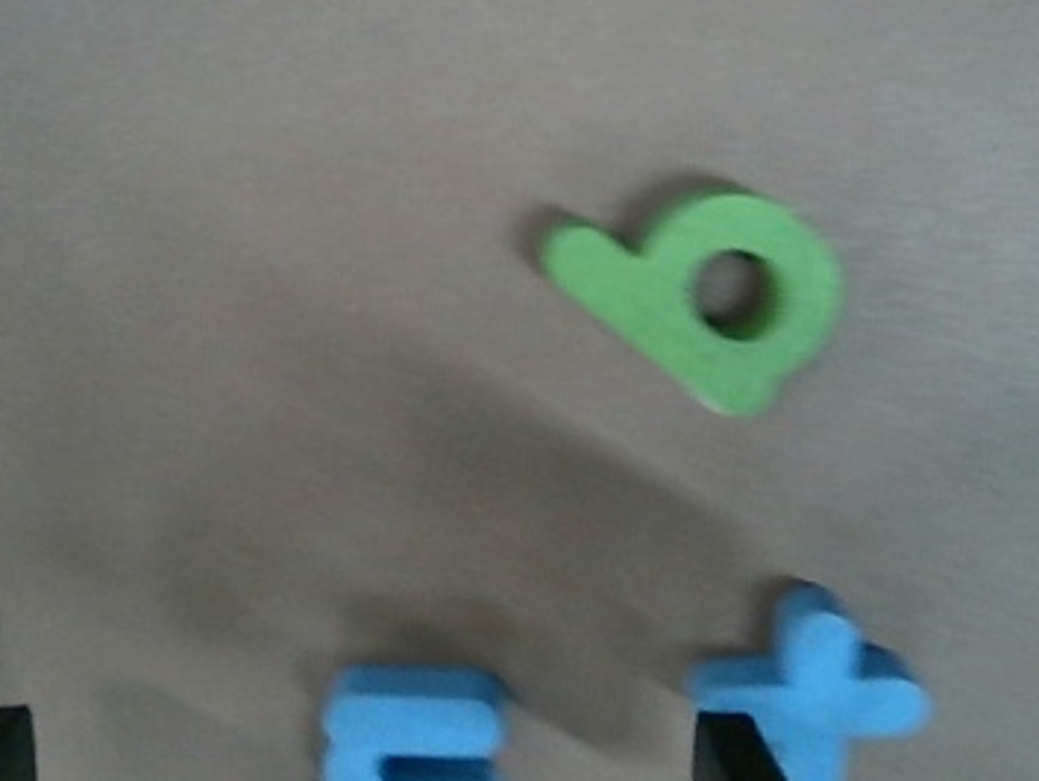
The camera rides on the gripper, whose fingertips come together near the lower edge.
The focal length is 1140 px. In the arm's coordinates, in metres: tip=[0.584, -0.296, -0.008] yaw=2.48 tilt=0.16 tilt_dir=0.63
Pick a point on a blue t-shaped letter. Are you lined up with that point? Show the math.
Blue t-shaped letter: pixel (814, 685)
Going straight down, the gripper lands at: (363, 777)
Gap right in the image ≈ 0.061 m
Gap up in the image ≈ 0.019 m
Image right, in the arm's axes = (cos(yaw), sin(yaw)) = (cos(2.48), sin(2.48)) = (-0.789, 0.614)
Image up, in the arm's axes = (-sin(yaw), cos(yaw)) = (-0.614, -0.789)
Move = gap right · image right + gap up · image up = 0.061 · (-0.789, 0.614) + 0.019 · (-0.614, -0.789) = (-0.060, 0.022) m
Target = tip + move = (0.584, -0.296) + (-0.060, 0.022) = (0.524, -0.274) m
Length of the move = √((-0.060)² + 0.022²) = 0.064 m
Lined up (within 0.02 m)? 0.064 ≥ 0.02, so no
